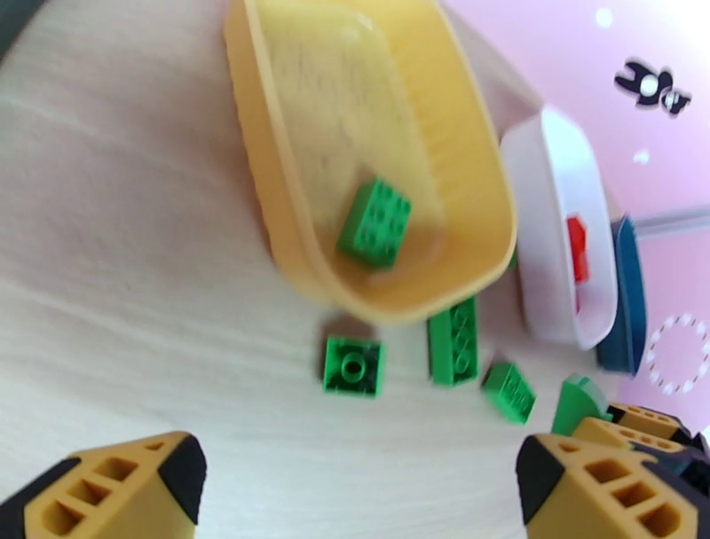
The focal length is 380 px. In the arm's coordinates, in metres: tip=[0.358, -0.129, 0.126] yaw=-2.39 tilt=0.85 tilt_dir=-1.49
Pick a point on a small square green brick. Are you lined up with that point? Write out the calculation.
Small square green brick: at (352, 367)
Where the gripper would land, going straight down: (233, 393)
Offset right in the image ≈ 0.064 m
Offset up in the image ≈ 0.014 m
Image right, in the arm's axes = (cos(yaw), sin(yaw)) = (cos(-2.39), sin(-2.39)) = (-0.731, -0.683)
Image up, in the arm's axes = (-sin(yaw), cos(yaw)) = (0.683, -0.731)
Move = offset right × image right + offset up × image up = 0.064 × (-0.731, -0.683) + 0.014 × (0.683, -0.731) = (-0.037, -0.054) m
Goal = tip + move = (0.358, -0.129) + (-0.037, -0.054) = (0.321, -0.183) m
Distance to move = √((-0.037)² + (-0.054)²) = 0.065 m
Lined up (within 0.02 m)? 0.065 ≥ 0.02, so no
